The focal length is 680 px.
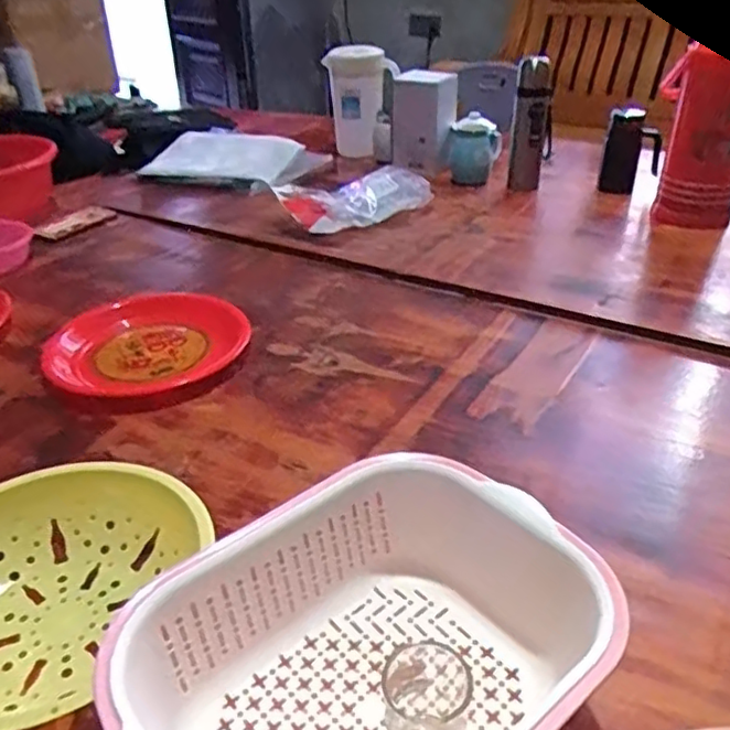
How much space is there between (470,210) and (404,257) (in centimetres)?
26.2

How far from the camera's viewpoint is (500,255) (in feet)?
3.784

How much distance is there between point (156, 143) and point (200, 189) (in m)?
0.230

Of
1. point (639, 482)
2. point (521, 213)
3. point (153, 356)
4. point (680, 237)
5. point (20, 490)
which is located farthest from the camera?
point (521, 213)

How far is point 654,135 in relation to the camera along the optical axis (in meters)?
1.351

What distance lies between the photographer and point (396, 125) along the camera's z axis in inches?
59.02

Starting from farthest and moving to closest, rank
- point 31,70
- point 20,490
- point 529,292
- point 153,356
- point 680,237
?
point 31,70, point 680,237, point 529,292, point 153,356, point 20,490

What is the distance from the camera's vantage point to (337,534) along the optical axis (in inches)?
21.24

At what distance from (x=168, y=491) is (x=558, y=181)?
112.8cm

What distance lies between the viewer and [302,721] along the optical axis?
0.473 meters

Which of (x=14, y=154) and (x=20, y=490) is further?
(x=14, y=154)

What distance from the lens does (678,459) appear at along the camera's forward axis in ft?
2.357

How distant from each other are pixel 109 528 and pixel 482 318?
1.869ft

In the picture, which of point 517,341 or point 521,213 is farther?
point 521,213

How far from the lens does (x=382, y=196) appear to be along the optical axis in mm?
1291

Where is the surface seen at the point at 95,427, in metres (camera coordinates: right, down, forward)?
(-0.313, 0.072, 0.793)

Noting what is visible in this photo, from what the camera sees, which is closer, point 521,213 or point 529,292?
point 529,292

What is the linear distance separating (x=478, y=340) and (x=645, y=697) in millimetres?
518

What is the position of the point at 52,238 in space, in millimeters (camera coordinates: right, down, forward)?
(-585, -236, 1279)

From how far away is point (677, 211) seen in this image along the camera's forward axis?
1.194 meters

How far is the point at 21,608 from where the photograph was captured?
0.580 m

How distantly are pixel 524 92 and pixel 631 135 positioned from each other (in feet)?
0.769

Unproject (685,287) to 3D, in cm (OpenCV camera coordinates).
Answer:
(46.9, -11.4, 100.0)
